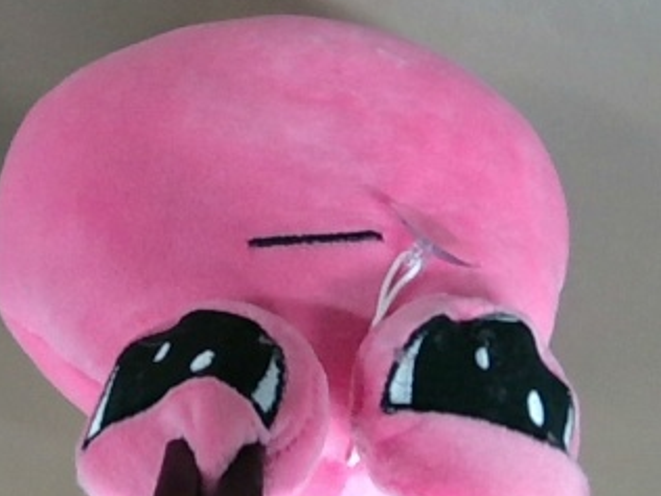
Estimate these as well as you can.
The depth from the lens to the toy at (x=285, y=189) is 8.5 in.
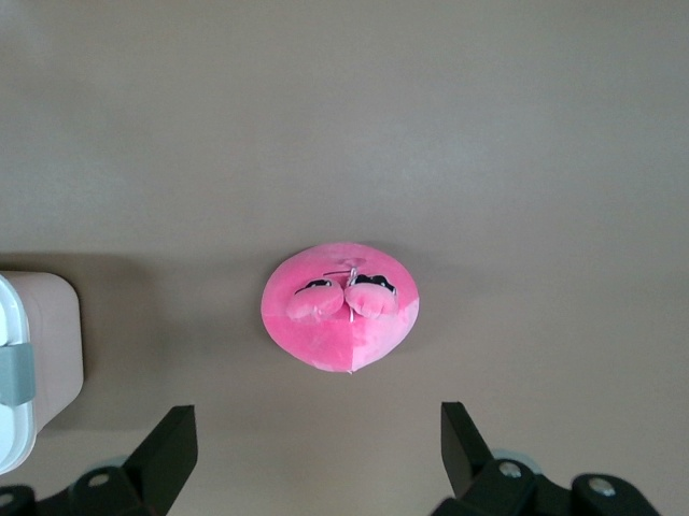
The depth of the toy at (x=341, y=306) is 16.5 in.
